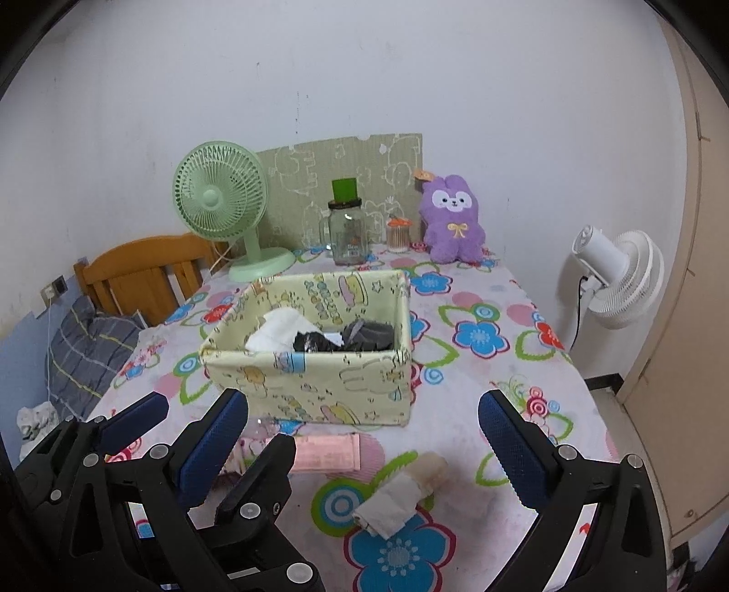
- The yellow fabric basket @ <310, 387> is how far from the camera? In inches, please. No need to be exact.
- It's 9 inches away.
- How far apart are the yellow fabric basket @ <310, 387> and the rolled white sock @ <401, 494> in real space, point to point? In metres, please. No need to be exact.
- Just about 0.12 metres.
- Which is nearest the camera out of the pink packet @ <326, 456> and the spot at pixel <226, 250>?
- The pink packet @ <326, 456> is nearer the lens.
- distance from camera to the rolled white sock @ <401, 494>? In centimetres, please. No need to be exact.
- Estimated at 19 centimetres.
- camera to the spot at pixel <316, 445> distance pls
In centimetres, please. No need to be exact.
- It's about 24 centimetres away.
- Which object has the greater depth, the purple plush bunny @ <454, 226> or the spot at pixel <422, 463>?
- The purple plush bunny @ <454, 226> sits farther back.
